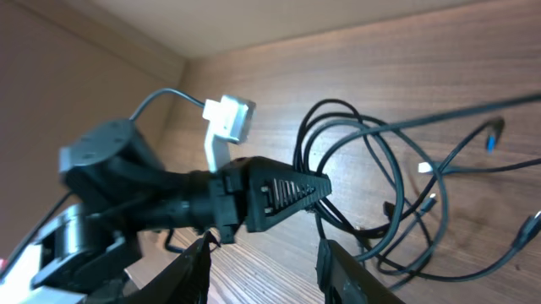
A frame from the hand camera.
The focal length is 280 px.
<question>From this vantage point, how far off is pixel (x=379, y=176)? Measure in centimetres.</question>
<answer>approx. 44.9cm</answer>
<question>Give me the range from the camera to pixel (x=108, y=260). Measure in centimetres.</question>
<answer>approx. 24.7cm</answer>
<question>Along the viewing direction, how far away is pixel (x=173, y=208)? Measure in centimetres.</question>
<answer>approx. 25.5cm</answer>
<question>How far off is pixel (x=190, y=154) from whoever took this picture? Measure in centimetres.</question>
<answer>approx. 84.6cm</answer>
